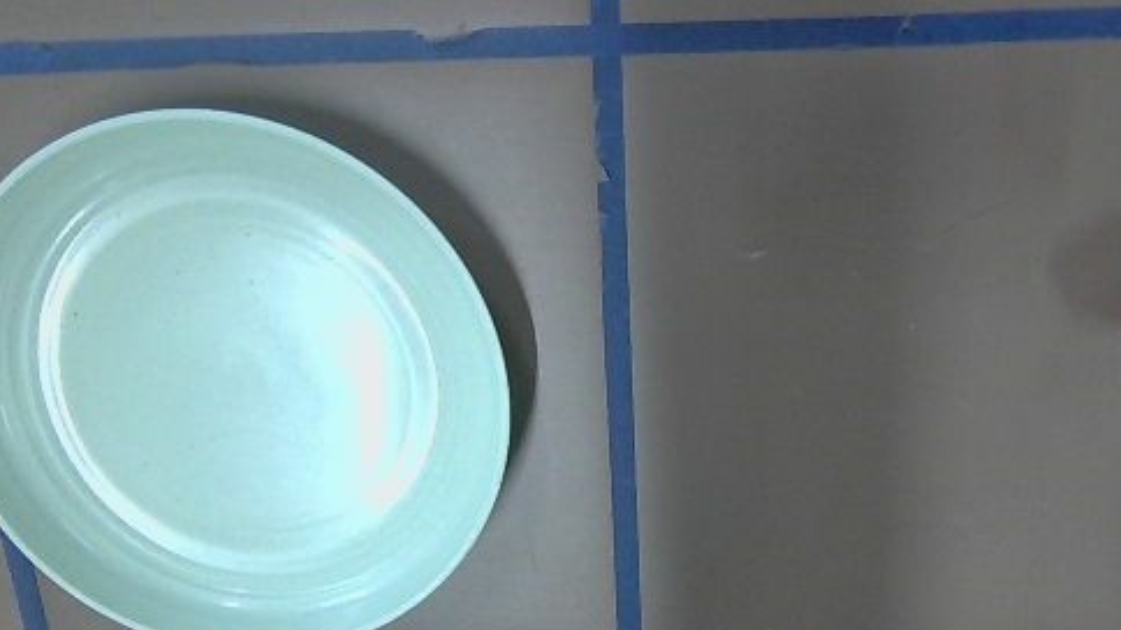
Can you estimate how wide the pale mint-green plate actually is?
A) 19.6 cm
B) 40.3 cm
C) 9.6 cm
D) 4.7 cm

A

